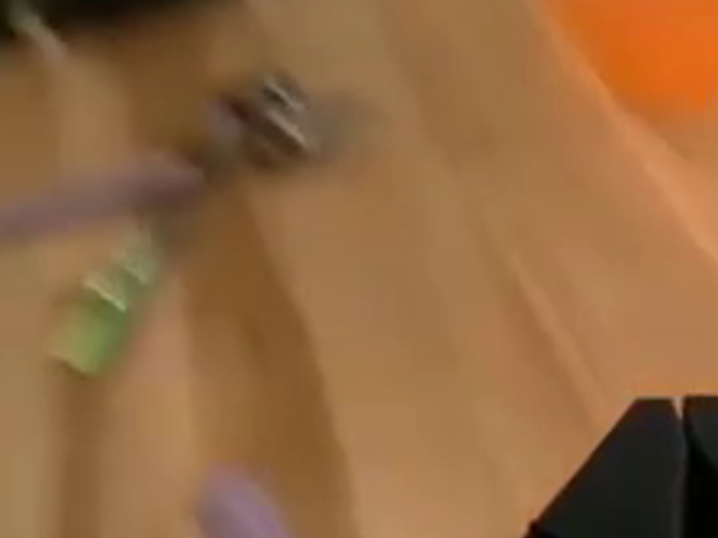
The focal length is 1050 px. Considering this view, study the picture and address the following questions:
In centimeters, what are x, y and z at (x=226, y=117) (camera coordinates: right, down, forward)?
(-5.5, -6.7, 48.7)

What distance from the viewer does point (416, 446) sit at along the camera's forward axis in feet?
1.058

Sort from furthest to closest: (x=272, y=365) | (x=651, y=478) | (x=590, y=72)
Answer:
(x=590, y=72)
(x=272, y=365)
(x=651, y=478)

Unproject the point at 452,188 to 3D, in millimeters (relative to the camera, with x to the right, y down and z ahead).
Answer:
(38, -31, 411)

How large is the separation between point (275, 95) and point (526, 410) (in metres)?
0.226

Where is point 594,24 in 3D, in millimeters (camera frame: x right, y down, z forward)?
(94, -98, 411)

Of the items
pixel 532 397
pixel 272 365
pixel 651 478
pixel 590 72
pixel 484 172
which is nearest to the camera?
pixel 651 478

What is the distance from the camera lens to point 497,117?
43.9 centimetres

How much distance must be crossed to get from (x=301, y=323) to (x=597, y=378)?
0.109m

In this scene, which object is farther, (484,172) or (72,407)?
(484,172)

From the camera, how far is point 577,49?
45.3 cm

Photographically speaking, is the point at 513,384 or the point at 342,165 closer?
the point at 513,384

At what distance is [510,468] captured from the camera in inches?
12.07

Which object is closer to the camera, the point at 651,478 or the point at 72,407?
the point at 651,478

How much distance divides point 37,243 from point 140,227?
4.2 centimetres

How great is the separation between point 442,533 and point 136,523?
0.094 m

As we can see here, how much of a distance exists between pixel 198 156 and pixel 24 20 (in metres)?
0.177

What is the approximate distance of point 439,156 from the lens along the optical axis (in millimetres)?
428

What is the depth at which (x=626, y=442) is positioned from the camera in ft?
0.293

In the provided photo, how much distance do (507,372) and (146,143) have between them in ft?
0.734

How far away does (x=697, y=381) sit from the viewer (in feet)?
1.017

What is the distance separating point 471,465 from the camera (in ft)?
1.021

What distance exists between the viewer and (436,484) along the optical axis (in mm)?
309
